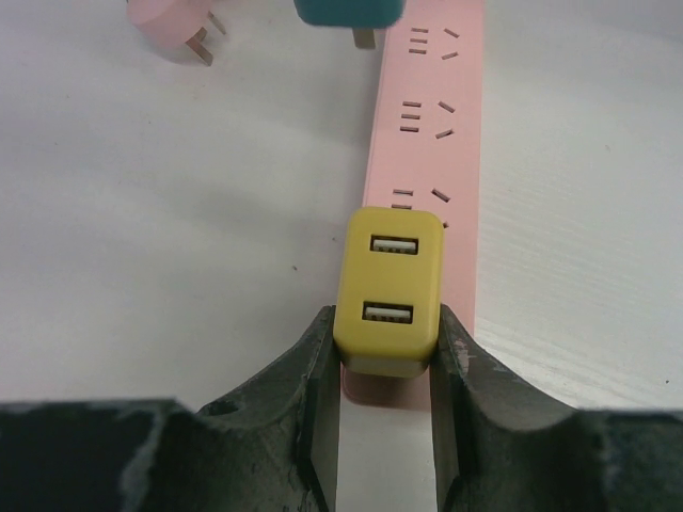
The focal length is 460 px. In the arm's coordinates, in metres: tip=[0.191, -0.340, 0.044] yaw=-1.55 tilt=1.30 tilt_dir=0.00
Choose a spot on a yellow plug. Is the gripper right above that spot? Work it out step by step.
Yellow plug: pixel (388, 296)
Going straight down, the gripper lands at: (389, 315)
Offset right in the picture ≈ -0.002 m
Offset up in the picture ≈ -0.007 m, ignoring height (the point only appears above the landing spot because of the viewpoint)
Picture right, in the arm's axes = (cos(yaw), sin(yaw)) = (cos(-1.55), sin(-1.55)) = (0.021, -1.000)
Picture up, in the arm's axes = (-sin(yaw), cos(yaw)) = (1.000, 0.021)
Move = offset right * picture right + offset up * picture up = -0.002 * (0.021, -1.000) + (-0.007) * (1.000, 0.021) = (-0.007, 0.002) m
New position = tip + move = (0.191, -0.340) + (-0.007, 0.002) = (0.184, -0.338) m
Distance to move = sqrt((-0.007)^2 + 0.002^2) = 0.007 m
Lined up (within 0.02 m)? 0.007 < 0.02, so yes
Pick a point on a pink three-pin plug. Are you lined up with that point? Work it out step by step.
Pink three-pin plug: pixel (169, 20)
Going straight down, the gripper lands at: (389, 315)
Offset right in the picture ≈ -0.098 m
Offset up in the picture ≈ 0.137 m
Picture right, in the arm's axes = (cos(yaw), sin(yaw)) = (cos(-1.55), sin(-1.55)) = (0.021, -1.000)
Picture up, in the arm's axes = (-sin(yaw), cos(yaw)) = (1.000, 0.021)
Move = offset right * picture right + offset up * picture up = -0.098 * (0.021, -1.000) + 0.137 * (1.000, 0.021) = (0.135, 0.101) m
New position = tip + move = (0.191, -0.340) + (0.135, 0.101) = (0.326, -0.239) m
Distance to move = sqrt(0.135^2 + 0.101^2) = 0.169 m
Lined up (within 0.02 m)? 0.169 >= 0.02, so no
